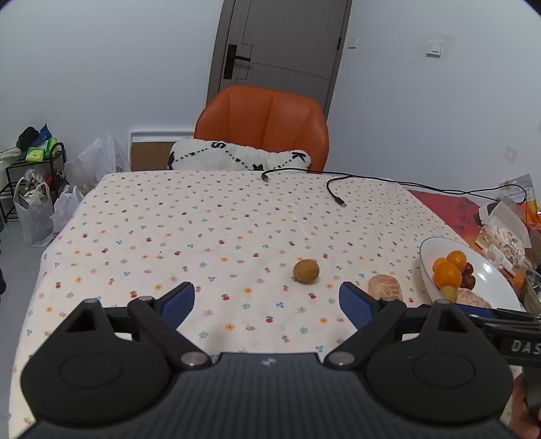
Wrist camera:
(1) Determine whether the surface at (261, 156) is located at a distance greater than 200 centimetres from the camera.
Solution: Nope.
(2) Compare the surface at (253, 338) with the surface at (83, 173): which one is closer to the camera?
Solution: The surface at (253, 338).
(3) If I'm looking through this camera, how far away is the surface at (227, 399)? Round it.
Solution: 4 centimetres.
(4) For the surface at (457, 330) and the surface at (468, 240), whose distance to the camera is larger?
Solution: The surface at (468, 240).
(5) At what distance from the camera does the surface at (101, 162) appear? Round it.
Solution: 118 centimetres.
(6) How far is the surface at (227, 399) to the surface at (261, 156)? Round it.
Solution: 82 centimetres.
